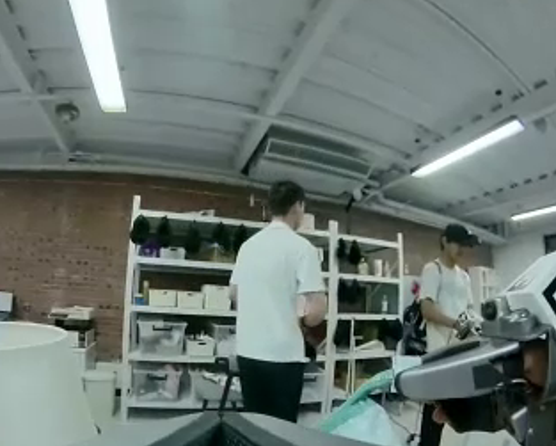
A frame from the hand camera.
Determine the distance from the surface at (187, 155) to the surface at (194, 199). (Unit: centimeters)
63.9 centimeters.
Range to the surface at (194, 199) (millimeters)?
3188 millimeters.
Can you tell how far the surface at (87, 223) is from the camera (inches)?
101.6 inches.
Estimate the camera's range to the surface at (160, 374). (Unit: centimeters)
190.2 centimeters.
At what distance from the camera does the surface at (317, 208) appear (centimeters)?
377.3 centimeters.
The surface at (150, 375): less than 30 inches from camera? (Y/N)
N.
